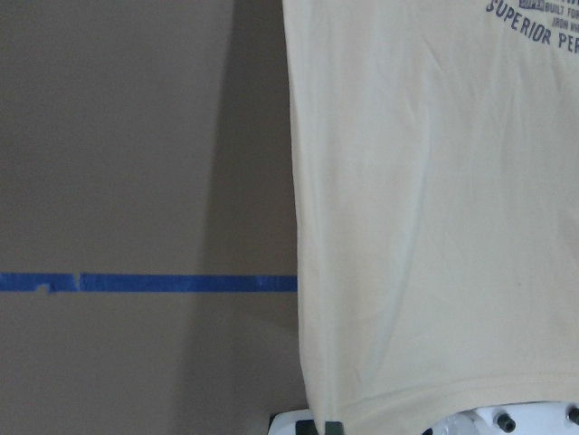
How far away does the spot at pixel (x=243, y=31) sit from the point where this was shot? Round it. approximately 23 cm
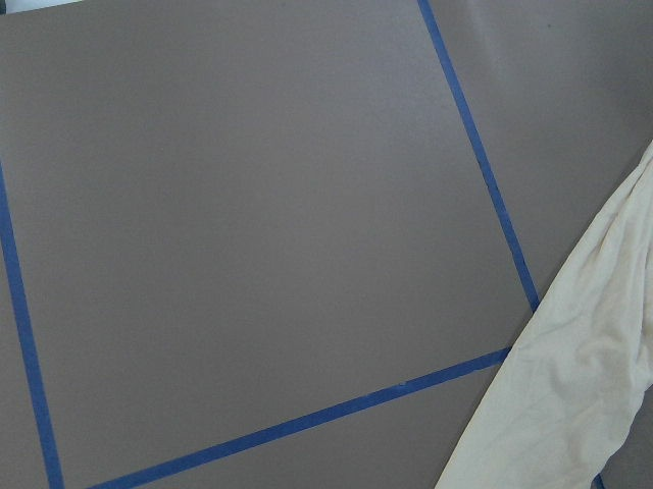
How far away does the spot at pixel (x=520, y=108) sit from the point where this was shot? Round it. approximately 45 cm
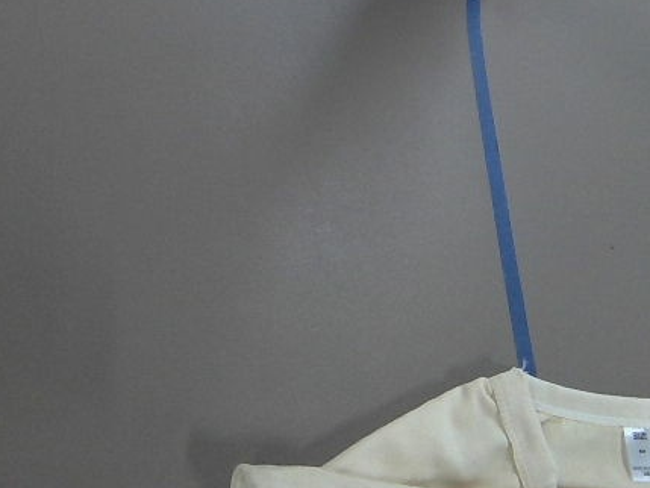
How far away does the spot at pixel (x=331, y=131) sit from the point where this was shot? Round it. approximately 38 cm
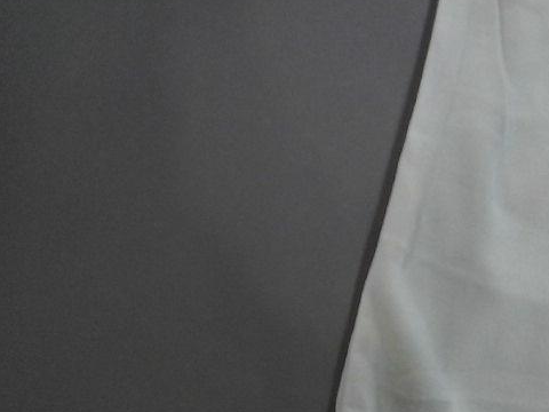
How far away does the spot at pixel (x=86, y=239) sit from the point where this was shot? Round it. approximately 15 cm
